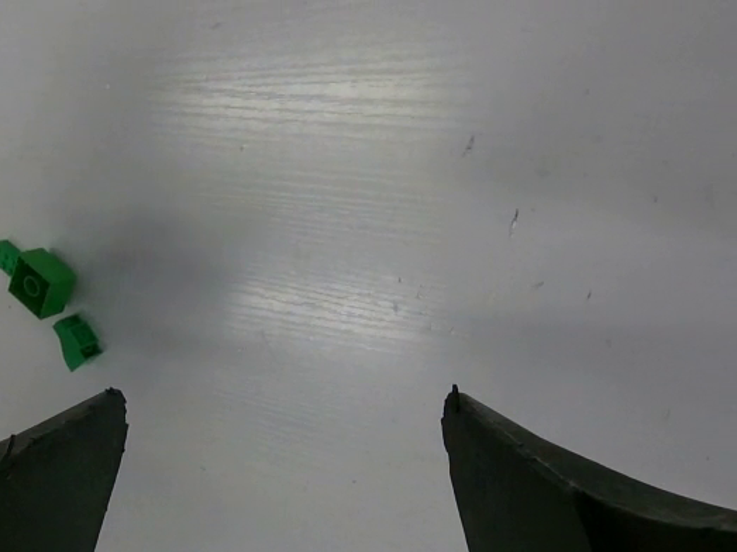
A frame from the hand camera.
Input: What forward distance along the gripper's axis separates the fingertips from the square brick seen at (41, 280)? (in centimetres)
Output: 16.5
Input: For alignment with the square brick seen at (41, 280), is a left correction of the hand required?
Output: yep
